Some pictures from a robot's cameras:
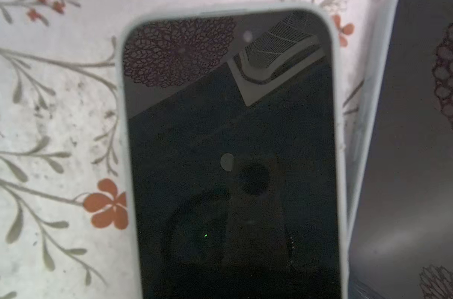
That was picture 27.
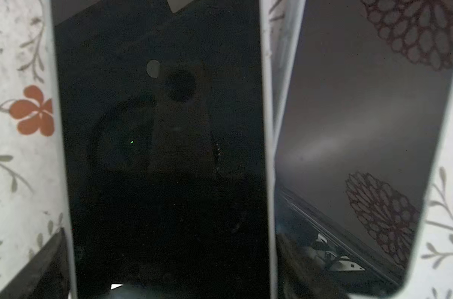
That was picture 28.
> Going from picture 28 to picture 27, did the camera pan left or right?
Left.
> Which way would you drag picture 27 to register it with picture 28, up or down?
Up.
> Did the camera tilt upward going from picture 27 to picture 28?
No.
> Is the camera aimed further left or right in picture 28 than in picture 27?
Right.
